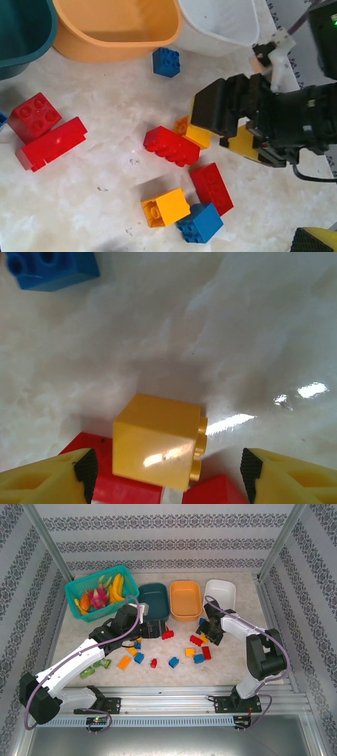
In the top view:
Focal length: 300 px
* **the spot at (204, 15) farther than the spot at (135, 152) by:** 154 millimeters.
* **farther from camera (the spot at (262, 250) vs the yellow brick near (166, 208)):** The spot at (262, 250).
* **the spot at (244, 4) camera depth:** 499 millimeters.
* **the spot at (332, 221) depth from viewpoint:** 571 millimeters.
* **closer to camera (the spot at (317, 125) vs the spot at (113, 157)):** The spot at (317, 125).
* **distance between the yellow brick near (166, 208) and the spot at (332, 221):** 399 millimeters.
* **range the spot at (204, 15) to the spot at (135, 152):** 284 millimeters.
